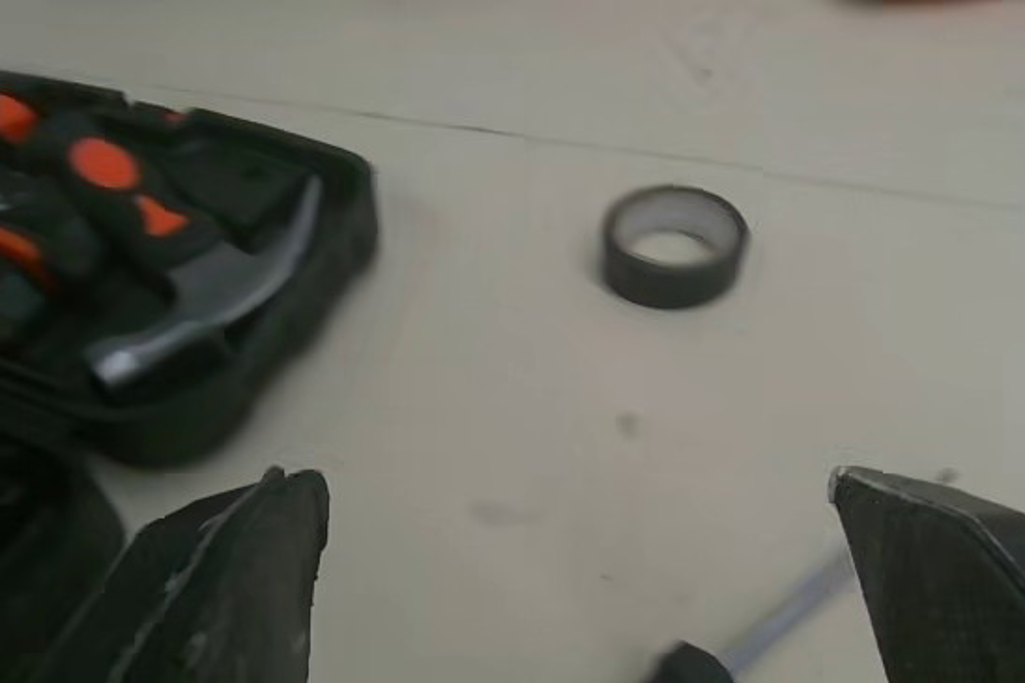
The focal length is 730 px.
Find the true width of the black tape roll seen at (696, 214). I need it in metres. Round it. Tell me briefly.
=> Edge to edge, the black tape roll seen at (696, 214) spans 0.05 metres.
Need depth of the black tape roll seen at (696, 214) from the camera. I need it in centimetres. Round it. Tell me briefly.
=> Along the camera's viewing axis, the black tape roll seen at (696, 214) is 29 centimetres out.
